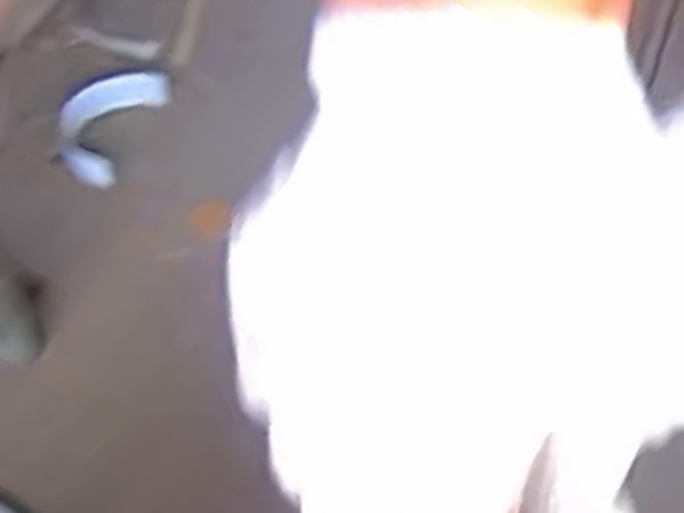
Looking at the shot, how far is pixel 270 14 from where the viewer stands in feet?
4.563

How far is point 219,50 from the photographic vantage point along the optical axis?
1.372 meters

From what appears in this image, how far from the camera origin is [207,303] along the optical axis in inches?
44.98

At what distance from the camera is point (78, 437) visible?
1.080 metres

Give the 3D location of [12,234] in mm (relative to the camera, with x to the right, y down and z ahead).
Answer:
(-317, -20, 1253)

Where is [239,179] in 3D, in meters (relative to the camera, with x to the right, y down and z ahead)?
(-0.099, -0.074, 1.249)

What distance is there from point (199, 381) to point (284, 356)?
80.6 centimetres

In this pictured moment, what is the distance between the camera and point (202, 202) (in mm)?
1223

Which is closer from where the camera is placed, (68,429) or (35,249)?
(68,429)

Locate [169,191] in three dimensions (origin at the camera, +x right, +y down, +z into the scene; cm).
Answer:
(-16.5, -6.2, 124.0)

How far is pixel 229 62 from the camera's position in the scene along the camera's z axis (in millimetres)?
1375

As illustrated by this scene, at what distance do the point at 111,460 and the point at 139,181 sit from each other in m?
0.309

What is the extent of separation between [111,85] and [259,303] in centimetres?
105.5

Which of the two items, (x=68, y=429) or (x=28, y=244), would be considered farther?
(x=28, y=244)

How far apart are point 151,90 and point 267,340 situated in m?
1.052

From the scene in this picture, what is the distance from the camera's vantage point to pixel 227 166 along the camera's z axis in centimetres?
125.4

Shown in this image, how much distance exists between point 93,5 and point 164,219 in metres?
0.321

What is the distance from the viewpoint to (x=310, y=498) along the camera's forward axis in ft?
1.014

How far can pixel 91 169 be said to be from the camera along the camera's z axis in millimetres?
1236

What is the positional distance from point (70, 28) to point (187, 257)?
13.15 inches
